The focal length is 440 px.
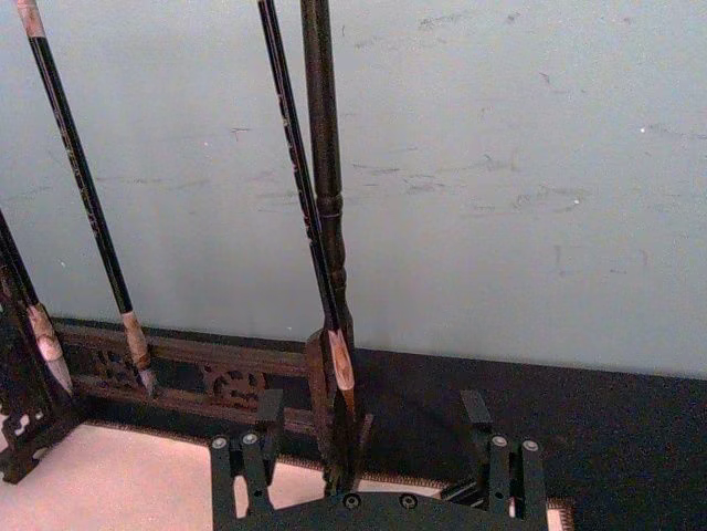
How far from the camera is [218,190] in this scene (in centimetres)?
41.6

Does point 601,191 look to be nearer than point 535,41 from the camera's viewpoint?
No

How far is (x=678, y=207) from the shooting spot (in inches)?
12.51

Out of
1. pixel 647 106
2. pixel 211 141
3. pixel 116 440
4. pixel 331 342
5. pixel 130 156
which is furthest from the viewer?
pixel 130 156

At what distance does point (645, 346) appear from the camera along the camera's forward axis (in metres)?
0.371

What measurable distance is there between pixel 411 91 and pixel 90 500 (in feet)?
1.254

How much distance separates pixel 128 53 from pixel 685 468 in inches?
21.13

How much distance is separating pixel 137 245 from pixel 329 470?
341 millimetres

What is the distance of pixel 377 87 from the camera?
336 mm

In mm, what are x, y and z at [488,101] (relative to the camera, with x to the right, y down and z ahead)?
(102, -122, 320)

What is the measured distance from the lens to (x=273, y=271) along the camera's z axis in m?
0.441

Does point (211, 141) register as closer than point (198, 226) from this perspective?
Yes

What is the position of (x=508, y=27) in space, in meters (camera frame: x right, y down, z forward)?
(0.108, -0.164, 0.296)

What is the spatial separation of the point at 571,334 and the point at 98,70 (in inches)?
19.23

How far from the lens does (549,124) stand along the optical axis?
1.036 feet

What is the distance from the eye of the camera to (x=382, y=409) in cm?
36.0

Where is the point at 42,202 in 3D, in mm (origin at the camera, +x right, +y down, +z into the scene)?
(-346, -71, 484)

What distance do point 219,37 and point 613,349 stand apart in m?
0.427

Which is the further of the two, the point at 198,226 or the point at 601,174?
the point at 198,226

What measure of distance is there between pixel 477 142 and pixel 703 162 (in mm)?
154

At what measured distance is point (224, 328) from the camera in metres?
0.494

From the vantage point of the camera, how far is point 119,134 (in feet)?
1.370

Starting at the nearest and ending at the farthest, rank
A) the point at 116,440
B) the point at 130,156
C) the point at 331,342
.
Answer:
1. the point at 331,342
2. the point at 116,440
3. the point at 130,156
